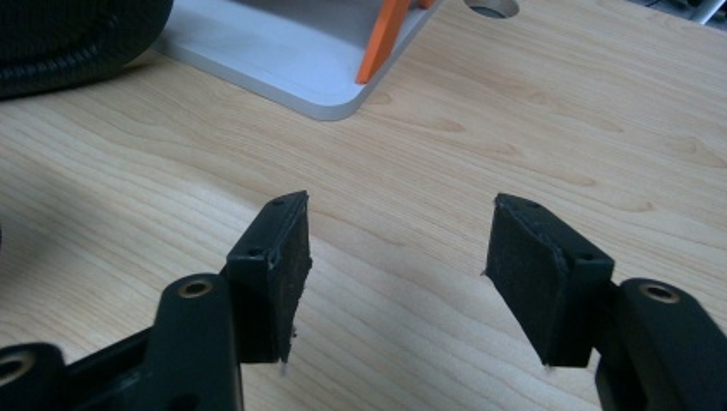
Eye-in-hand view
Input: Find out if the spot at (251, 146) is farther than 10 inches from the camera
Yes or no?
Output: No
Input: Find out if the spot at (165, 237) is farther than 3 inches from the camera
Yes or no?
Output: Yes
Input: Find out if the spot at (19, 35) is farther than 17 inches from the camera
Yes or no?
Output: No
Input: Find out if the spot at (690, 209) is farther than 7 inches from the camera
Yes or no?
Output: Yes
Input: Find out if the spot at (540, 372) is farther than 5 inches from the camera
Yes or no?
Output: Yes
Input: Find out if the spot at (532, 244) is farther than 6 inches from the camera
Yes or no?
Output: No
